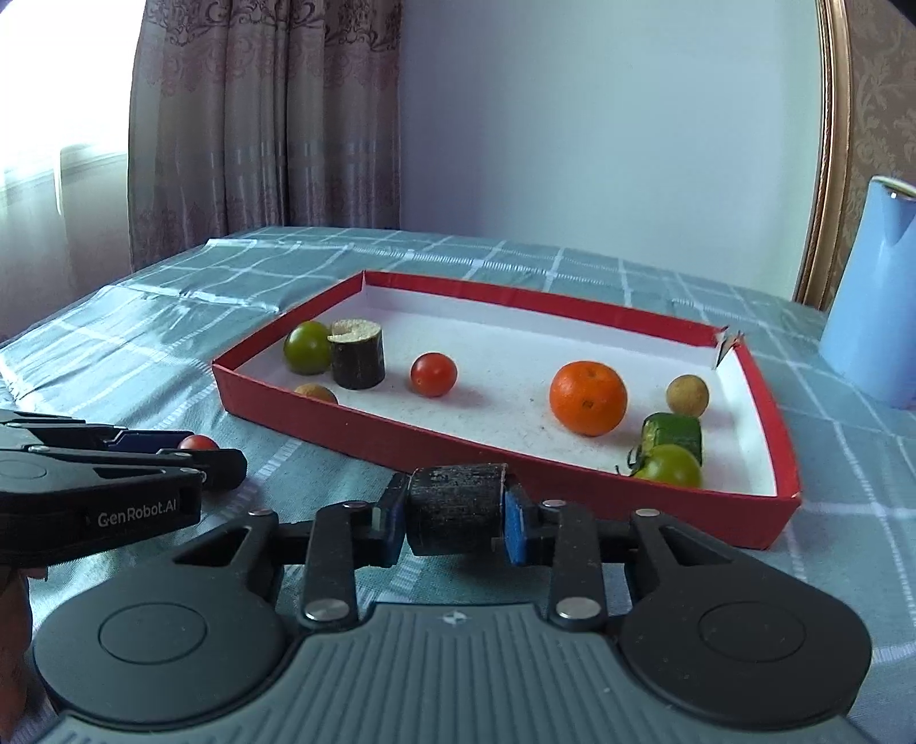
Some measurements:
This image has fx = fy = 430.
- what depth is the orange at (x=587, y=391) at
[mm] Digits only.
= 223
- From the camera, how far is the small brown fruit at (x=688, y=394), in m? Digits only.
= 0.237
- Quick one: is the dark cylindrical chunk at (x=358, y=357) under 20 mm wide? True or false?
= False.
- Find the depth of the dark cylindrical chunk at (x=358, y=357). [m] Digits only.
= 0.255
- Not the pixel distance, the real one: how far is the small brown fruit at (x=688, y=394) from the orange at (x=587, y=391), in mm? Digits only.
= 75
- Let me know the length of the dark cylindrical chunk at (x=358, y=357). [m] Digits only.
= 0.045
